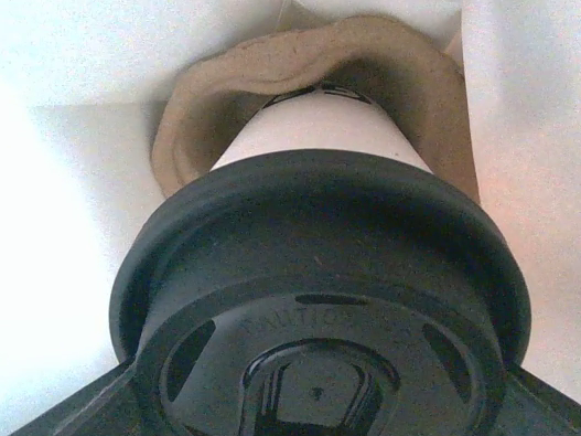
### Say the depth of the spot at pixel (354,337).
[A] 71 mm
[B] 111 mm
A

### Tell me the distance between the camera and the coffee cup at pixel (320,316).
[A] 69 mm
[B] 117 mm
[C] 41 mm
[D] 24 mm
A

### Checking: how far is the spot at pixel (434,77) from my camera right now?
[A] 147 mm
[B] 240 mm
A

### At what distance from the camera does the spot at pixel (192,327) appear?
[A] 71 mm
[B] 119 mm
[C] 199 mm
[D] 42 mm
A

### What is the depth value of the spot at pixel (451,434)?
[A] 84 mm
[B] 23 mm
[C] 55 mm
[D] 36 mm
A

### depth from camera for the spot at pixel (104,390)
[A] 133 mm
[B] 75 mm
B

